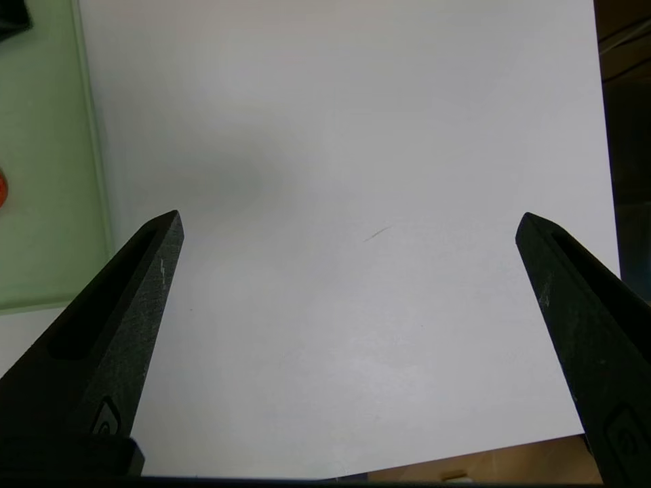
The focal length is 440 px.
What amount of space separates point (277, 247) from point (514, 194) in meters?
0.198

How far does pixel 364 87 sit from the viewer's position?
0.349m

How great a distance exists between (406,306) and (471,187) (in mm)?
110

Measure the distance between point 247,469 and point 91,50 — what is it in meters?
0.342

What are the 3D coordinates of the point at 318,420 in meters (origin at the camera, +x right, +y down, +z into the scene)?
(-0.006, 0.140, 0.347)

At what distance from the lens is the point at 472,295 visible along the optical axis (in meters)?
0.362

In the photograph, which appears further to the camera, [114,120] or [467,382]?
[467,382]

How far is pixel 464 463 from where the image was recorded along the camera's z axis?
1175 millimetres

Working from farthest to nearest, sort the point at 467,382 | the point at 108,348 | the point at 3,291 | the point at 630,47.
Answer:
the point at 630,47 → the point at 467,382 → the point at 3,291 → the point at 108,348

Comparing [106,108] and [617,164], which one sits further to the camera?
[617,164]

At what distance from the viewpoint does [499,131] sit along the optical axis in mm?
364

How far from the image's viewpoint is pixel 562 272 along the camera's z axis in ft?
0.326

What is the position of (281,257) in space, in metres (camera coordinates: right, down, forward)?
(-0.035, 0.010, 0.341)

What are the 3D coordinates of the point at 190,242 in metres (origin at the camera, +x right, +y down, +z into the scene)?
(-0.103, -0.001, 0.332)

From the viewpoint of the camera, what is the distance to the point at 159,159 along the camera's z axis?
1.078ft

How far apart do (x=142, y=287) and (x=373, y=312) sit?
0.275m

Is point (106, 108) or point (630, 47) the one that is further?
point (630, 47)

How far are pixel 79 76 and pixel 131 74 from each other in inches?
1.45

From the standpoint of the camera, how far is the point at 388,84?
0.351 m

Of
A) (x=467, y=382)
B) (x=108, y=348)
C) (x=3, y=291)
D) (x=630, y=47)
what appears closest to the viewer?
(x=108, y=348)

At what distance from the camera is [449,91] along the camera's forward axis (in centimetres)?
35.8

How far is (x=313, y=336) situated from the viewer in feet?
1.133

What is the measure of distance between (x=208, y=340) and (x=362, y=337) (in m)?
0.120
